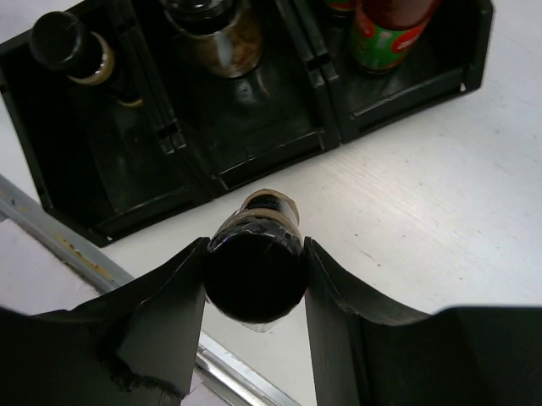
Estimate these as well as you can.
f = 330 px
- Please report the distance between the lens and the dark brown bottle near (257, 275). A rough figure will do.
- ~13 centimeters
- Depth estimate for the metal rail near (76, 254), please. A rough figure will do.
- ~35 centimeters
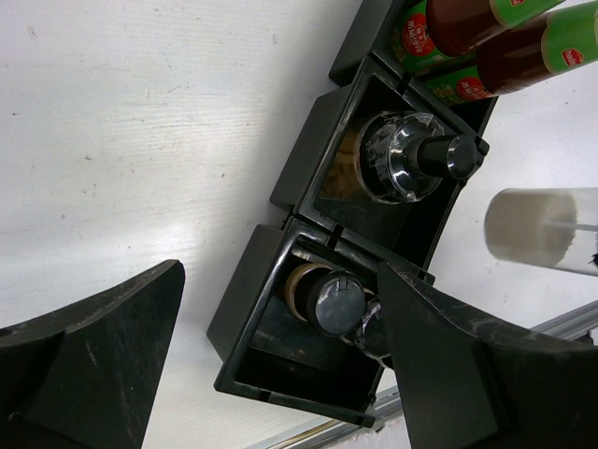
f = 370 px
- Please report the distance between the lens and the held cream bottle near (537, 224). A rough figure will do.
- ~27 centimeters
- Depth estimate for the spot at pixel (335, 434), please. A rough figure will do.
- ~38 centimeters
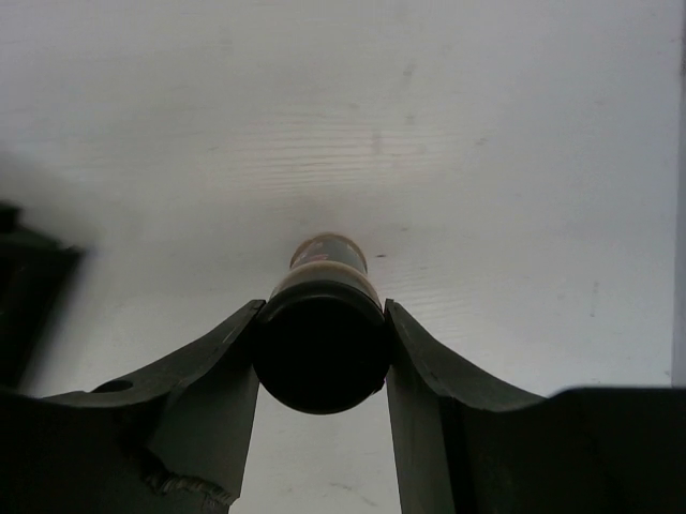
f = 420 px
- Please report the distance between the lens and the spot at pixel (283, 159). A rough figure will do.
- ~25 centimeters
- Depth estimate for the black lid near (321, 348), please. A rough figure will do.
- ~12 centimeters
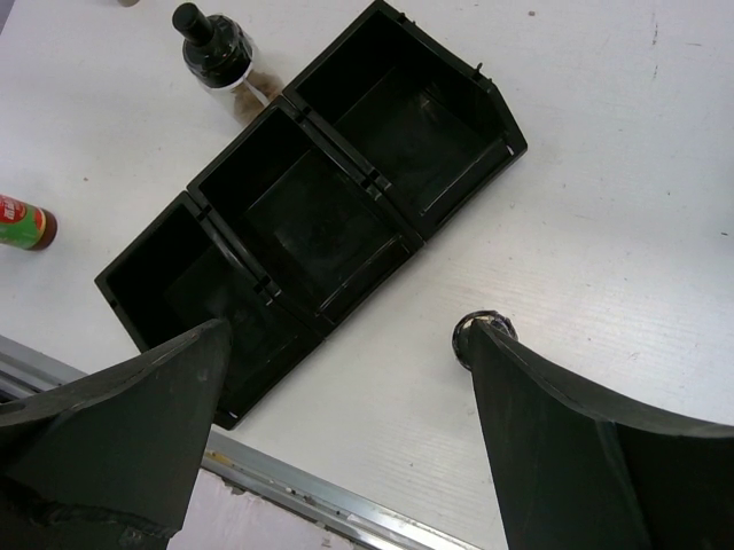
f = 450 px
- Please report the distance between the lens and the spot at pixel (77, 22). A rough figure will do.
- ~60 centimeters
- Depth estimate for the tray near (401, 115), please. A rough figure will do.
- ~45 centimeters
